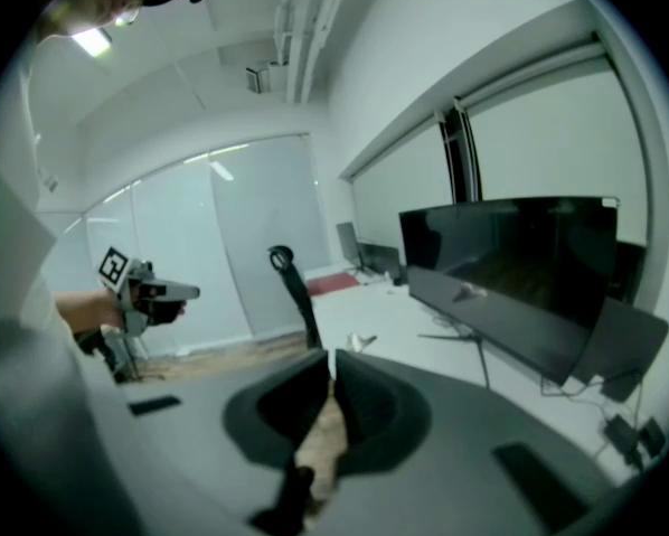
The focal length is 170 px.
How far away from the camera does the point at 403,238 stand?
2.114ft

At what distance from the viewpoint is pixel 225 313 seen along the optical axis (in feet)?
6.13

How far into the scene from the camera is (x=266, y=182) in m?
1.73

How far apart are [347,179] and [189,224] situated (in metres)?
1.98

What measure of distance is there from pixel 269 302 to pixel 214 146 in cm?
203.7

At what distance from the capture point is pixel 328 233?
78.45 inches

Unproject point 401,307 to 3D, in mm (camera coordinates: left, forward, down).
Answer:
(-341, 819, 200)

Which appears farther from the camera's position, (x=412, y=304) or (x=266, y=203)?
(x=266, y=203)

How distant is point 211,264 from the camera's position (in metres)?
1.74

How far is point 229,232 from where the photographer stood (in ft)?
5.69

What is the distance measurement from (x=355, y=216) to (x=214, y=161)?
72.37 inches

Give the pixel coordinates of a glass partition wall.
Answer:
(250, 245)

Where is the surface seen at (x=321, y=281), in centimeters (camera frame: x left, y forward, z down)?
(11.4, 149.1, 12.0)

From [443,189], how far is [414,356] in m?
0.84

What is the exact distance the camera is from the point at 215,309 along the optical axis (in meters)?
1.83

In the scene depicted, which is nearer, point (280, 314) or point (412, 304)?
point (412, 304)

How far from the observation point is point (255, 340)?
196.9 centimetres

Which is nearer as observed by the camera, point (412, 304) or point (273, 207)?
point (412, 304)

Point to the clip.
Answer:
(359, 344)
